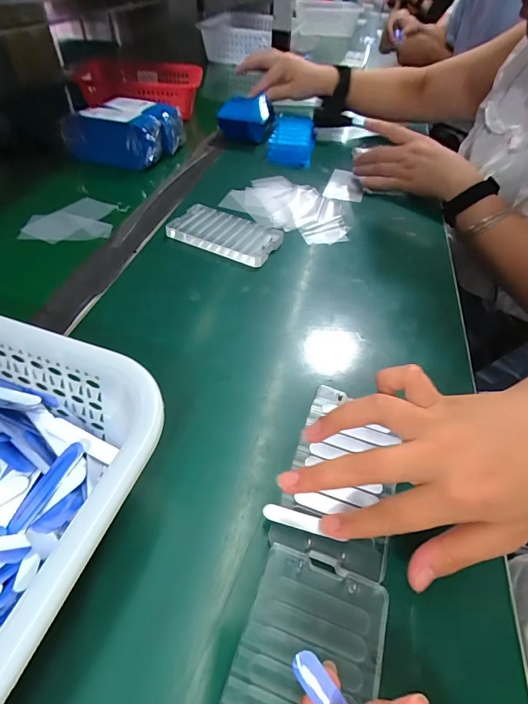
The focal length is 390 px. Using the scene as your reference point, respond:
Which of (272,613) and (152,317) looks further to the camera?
(152,317)

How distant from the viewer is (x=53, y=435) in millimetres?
229

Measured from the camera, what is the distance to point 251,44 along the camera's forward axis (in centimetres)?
96.7

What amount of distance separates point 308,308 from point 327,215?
18.3cm

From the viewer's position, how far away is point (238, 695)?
0.179m

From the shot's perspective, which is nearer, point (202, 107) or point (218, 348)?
point (218, 348)

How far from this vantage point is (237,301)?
1.259ft

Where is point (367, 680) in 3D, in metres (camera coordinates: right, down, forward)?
(0.050, 0.157, 0.186)

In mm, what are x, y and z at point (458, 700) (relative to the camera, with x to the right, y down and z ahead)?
(95, 169, 190)

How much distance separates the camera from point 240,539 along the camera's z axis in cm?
23.6

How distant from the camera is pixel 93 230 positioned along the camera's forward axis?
0.452 m

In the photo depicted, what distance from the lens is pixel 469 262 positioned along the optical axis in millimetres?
565

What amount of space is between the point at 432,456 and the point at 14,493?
0.742 feet

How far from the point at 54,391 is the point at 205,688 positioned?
0.584 ft

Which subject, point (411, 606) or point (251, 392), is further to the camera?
point (251, 392)

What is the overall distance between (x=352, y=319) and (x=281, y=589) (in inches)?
9.60

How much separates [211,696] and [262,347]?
0.769 feet

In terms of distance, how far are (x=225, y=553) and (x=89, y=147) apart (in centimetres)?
58.2

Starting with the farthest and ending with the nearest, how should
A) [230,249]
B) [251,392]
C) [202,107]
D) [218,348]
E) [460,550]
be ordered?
[202,107]
[230,249]
[218,348]
[251,392]
[460,550]

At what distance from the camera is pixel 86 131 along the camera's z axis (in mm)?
559

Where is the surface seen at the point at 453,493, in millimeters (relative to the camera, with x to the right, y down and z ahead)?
(94, 70, 193)

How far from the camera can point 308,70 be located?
65.9 centimetres

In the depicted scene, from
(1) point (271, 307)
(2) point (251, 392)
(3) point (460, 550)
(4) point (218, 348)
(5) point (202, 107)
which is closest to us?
(3) point (460, 550)
